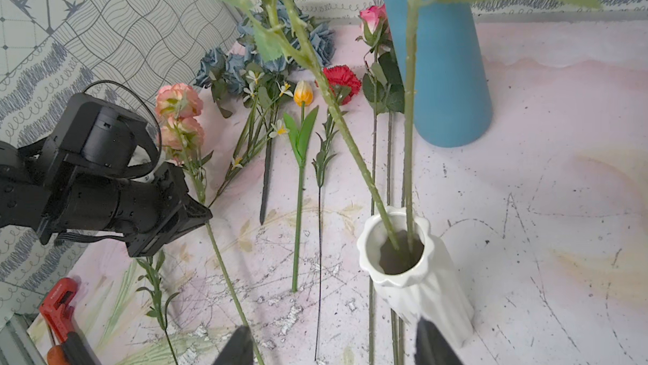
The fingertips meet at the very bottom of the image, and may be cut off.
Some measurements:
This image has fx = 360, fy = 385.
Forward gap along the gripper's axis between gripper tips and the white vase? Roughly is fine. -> around 0.11 m
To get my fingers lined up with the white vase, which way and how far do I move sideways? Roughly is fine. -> right: 0.06 m
